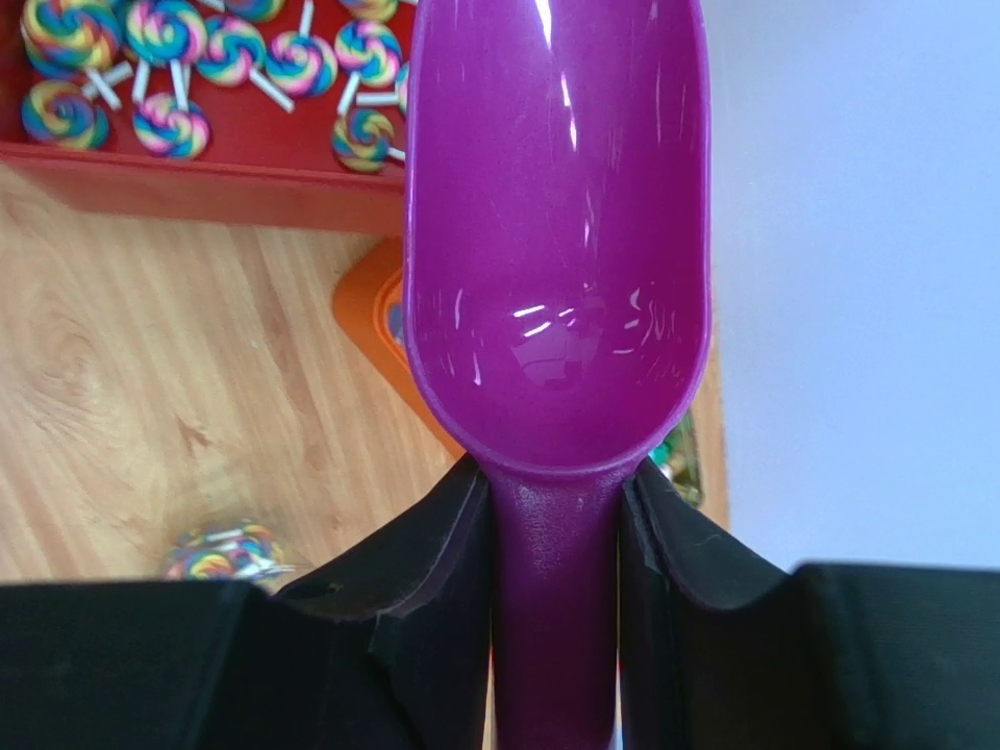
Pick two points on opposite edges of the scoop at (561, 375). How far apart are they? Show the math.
Actual size ~ 4.7 cm
Opposite edges: (414, 375), (700, 375)
Size in pixels = 700 - 414 = 286 px
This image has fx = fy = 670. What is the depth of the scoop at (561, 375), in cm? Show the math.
Distance = focal length * actual size / size in pixels = 670 * 4.7 / 286 = 11.0 cm
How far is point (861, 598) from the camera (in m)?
0.033
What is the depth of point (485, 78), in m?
0.111
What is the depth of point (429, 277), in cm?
11.2
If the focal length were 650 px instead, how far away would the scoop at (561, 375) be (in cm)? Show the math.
Distance = focal length * actual size / size in pixels = 650 * 4.7 / 286 = 10.7 cm
